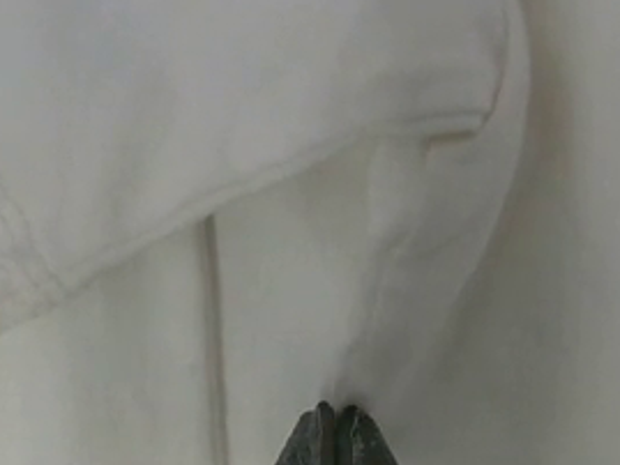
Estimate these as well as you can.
[request] For this image, determine the depth of the spot at (515, 240).
[reply] 14.3 cm.
[request] Using depth, how far is the spot at (496, 74) from the spot at (259, 67)?
[reply] 3.5 cm.
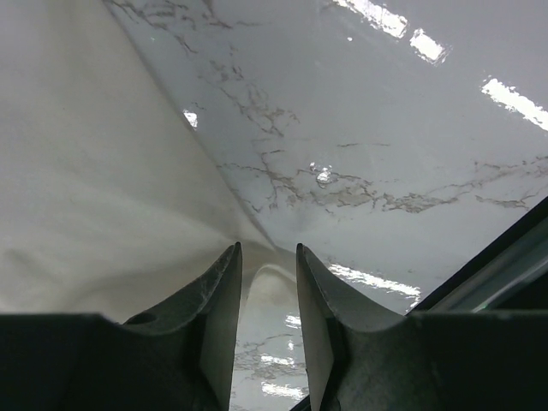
[request] For this image, determine the depth of the spot at (443, 266).
[reply] 18.3 cm.
[request] Using depth, how far is the spot at (182, 243) from the spot at (277, 321)?
[reply] 8.3 cm.
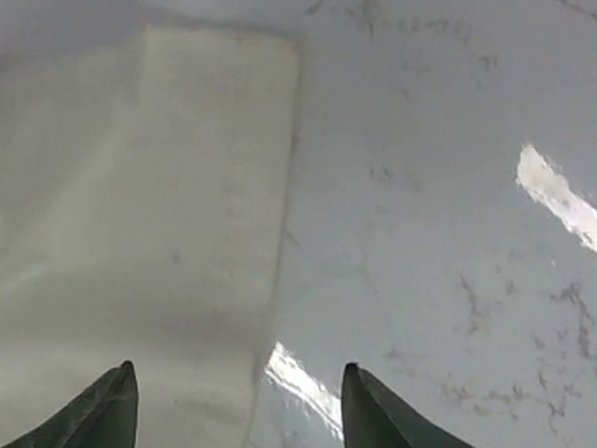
[request] For this image, determine the depth of the spot at (437, 262).
[reply] 20.9 cm.
[request] Using depth, how far is the spot at (397, 56) from the spot at (225, 199)?
[reply] 6.7 cm.
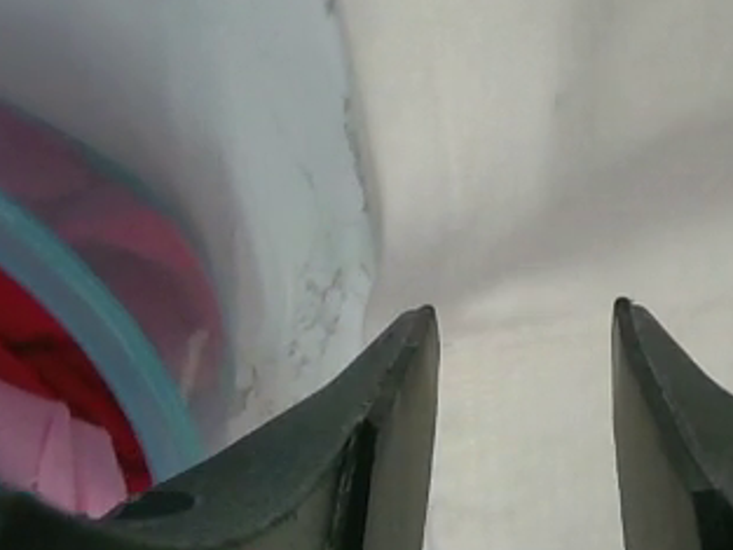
[request] For this image, determine the depth of the spot at (31, 90).
[reply] 24.7 cm.
[request] Using depth, how far is the spot at (427, 237) from the spot at (251, 52)?
[reply] 6.1 cm.
